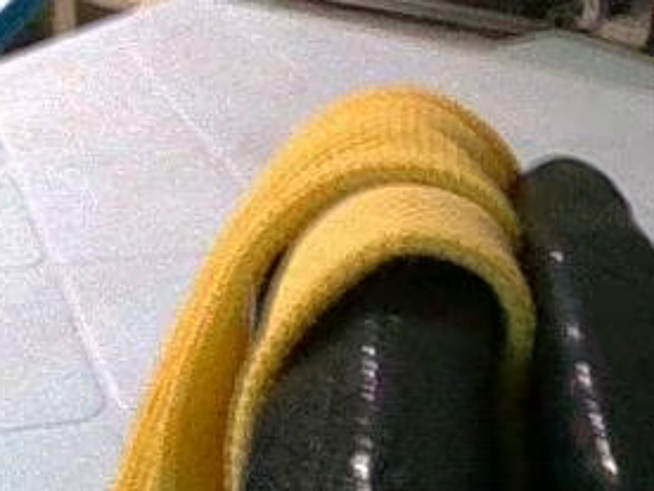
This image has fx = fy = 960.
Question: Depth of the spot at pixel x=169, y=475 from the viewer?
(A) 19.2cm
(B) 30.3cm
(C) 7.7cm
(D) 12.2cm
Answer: (C)

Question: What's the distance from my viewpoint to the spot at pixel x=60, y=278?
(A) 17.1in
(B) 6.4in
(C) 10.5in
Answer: (A)

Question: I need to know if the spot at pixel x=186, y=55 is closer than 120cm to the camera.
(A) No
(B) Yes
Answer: (B)

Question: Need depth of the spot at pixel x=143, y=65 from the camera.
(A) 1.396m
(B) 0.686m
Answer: (B)

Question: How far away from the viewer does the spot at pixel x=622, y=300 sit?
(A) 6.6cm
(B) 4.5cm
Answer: (A)

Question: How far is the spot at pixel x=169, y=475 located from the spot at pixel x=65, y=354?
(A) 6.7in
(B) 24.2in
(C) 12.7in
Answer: (C)

